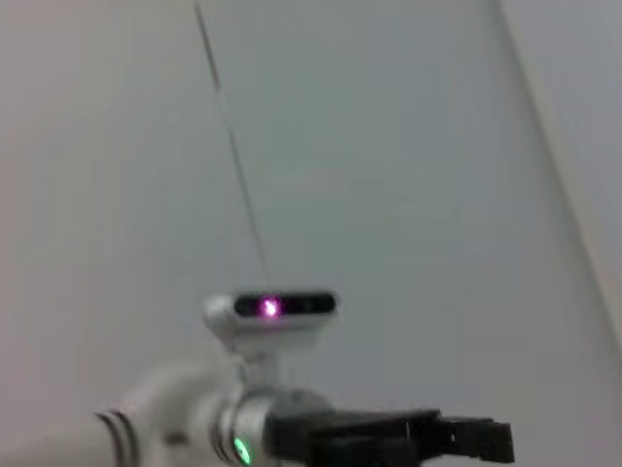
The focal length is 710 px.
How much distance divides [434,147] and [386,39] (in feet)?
0.461

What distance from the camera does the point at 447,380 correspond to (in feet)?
2.555

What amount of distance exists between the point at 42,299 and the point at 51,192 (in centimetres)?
11.2

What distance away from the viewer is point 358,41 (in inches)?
32.50

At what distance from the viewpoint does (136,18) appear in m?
0.800

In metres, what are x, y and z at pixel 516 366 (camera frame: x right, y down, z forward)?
(0.228, 0.147, 0.796)

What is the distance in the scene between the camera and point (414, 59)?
83.1cm

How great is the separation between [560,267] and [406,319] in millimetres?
195

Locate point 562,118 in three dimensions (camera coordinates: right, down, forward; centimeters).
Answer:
(29.3, -13.4, 83.0)

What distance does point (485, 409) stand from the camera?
0.777m

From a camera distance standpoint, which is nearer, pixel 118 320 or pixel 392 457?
pixel 392 457

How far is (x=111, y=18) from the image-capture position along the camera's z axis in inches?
31.41

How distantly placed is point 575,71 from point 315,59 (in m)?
0.290

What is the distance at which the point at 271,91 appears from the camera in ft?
2.630

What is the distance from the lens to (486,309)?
79.9 centimetres

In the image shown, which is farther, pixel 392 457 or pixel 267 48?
pixel 267 48

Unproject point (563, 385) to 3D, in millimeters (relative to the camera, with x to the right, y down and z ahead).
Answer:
(283, 170, 805)

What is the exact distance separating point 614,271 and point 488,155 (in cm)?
19.7

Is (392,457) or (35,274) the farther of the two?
(35,274)

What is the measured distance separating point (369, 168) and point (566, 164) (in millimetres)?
237

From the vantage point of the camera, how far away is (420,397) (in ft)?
2.520
